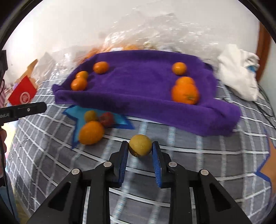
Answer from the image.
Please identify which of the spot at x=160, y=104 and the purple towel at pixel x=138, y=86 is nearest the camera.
spot at x=160, y=104

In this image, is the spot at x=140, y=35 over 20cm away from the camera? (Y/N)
Y

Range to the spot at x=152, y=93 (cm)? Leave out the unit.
19.4

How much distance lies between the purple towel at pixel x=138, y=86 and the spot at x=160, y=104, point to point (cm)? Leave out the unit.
9.2

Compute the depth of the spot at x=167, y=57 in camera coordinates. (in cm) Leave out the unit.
25.2

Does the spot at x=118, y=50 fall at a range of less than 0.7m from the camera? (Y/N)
Y

